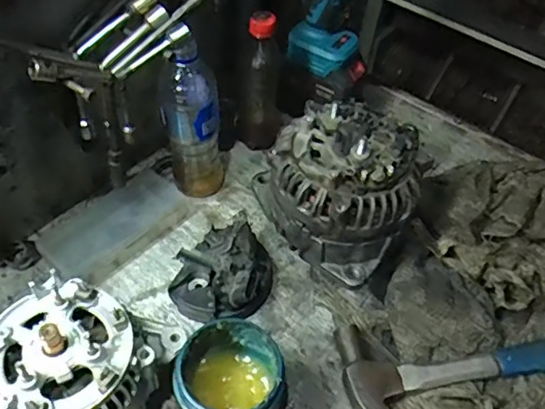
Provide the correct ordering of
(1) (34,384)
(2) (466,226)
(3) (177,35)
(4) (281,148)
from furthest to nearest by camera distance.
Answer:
(2) (466,226)
(4) (281,148)
(3) (177,35)
(1) (34,384)

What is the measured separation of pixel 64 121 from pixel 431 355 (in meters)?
0.452

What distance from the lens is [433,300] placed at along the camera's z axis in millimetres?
590

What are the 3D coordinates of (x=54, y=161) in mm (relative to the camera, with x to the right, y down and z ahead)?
(-248, -49, 615)

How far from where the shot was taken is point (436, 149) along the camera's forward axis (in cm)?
80.7

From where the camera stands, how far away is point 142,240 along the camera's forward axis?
641 millimetres

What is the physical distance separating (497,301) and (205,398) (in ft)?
1.078

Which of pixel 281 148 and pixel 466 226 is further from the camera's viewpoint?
pixel 466 226

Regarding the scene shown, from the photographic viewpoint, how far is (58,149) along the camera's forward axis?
1.983ft

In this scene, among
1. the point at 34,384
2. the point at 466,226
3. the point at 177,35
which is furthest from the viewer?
the point at 466,226

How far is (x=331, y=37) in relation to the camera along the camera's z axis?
2.429 feet

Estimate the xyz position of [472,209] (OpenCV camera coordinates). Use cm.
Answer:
(22.8, 0.5, 61.3)

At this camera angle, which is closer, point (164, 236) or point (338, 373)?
point (338, 373)

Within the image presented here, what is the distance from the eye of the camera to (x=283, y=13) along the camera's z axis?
0.783 meters

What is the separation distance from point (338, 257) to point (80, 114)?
30.2cm

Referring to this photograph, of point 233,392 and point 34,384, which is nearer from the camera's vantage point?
point 34,384

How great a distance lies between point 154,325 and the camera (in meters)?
0.485

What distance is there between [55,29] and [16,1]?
0.050m

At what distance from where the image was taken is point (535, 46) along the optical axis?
159.1cm

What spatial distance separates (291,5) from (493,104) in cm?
122.2

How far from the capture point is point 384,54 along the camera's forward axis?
1.663 metres

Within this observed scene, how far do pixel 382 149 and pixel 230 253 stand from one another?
0.189 meters

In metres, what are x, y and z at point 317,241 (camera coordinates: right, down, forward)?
(0.045, 0.037, 0.541)
